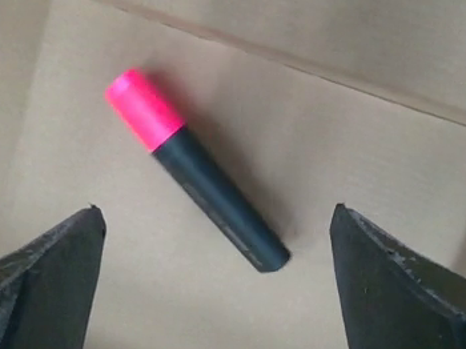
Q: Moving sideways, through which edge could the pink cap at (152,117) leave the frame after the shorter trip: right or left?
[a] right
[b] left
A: [b]
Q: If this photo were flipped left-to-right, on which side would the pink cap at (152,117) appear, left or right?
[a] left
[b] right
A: [b]
